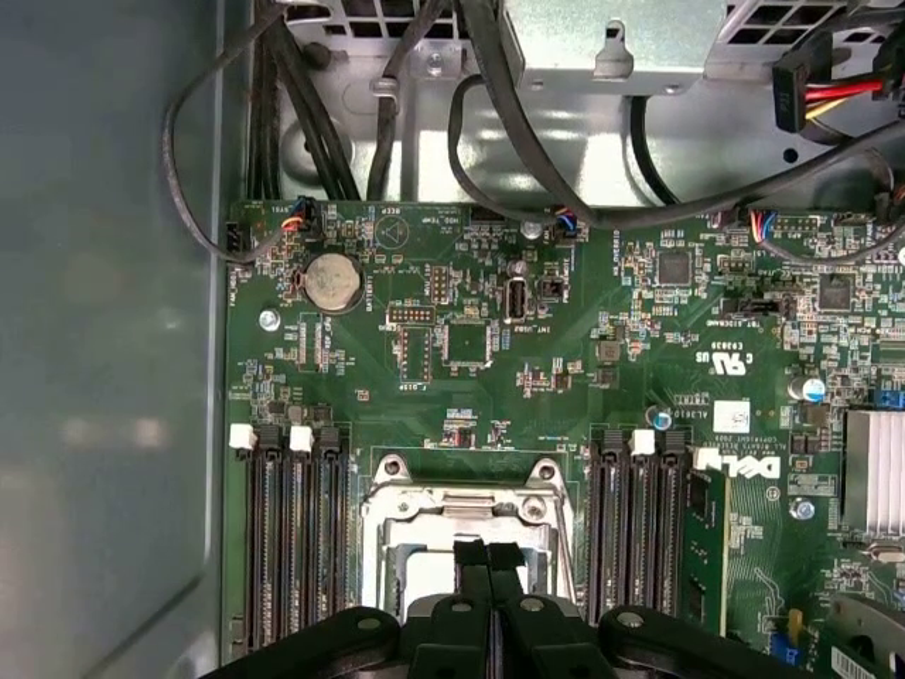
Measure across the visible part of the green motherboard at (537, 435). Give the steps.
Physical size ≈ 21.7 cm
Endpoints: (229, 429), (844, 442)
Apparent size = √((844 − 229)² + (442 − 429)²) = 615 px
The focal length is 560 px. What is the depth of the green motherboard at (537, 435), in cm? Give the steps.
Depth = focal length × physical size ÷ apparent size = 560 × 21.7 ÷ 615 = 19.8 cm
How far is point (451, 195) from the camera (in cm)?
21.6
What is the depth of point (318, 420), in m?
0.20
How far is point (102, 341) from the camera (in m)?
0.14
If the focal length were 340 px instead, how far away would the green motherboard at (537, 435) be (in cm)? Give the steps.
Depth = focal length × physical size ÷ apparent size = 340 × 21.7 ÷ 615 = 12.0 cm
